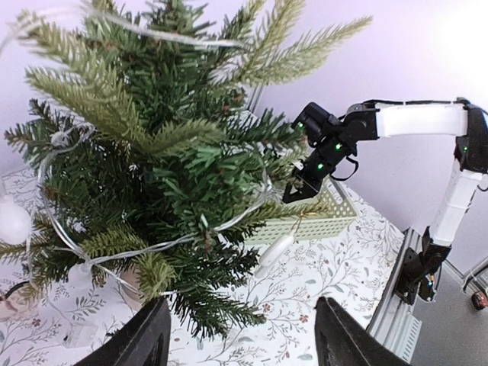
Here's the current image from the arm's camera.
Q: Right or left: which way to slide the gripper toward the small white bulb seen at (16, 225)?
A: Left
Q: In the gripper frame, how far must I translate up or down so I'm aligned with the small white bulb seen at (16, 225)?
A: Up 4.2 cm
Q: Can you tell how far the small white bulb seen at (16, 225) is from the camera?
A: 6.9 cm
